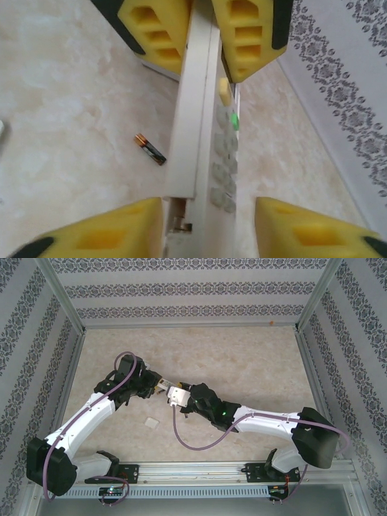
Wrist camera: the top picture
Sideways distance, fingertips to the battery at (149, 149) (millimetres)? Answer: left 63 millimetres
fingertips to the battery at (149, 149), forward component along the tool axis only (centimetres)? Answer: about 17.0 centimetres
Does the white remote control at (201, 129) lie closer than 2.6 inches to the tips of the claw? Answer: yes
